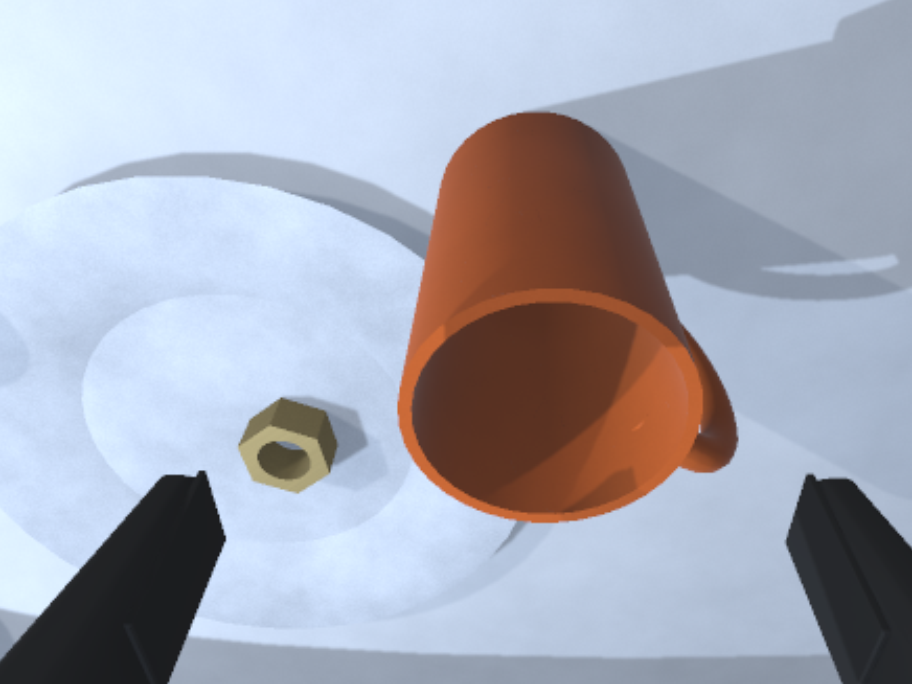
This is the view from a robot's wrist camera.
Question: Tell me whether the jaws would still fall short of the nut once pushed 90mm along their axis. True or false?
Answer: True.

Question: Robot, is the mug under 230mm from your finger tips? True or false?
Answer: True.

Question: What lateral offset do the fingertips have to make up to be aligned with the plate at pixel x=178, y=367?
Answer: 126mm to the left.

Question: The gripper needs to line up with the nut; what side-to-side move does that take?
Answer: 91mm to the left.

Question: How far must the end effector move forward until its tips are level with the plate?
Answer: Around 146mm.

